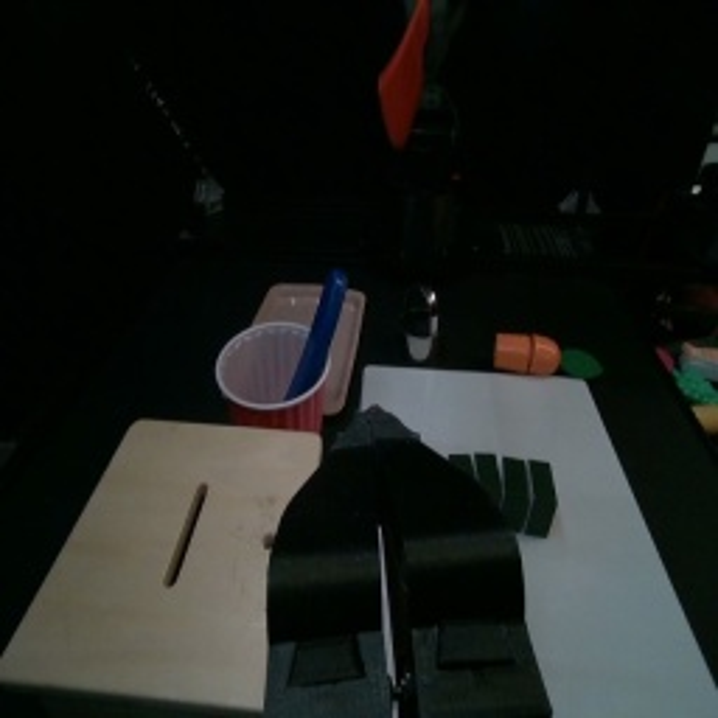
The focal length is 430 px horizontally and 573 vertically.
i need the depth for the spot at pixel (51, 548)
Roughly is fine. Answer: 404 mm.
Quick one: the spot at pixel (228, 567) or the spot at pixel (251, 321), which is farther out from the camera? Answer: The spot at pixel (251, 321).
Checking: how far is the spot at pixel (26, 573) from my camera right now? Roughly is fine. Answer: 389 mm.
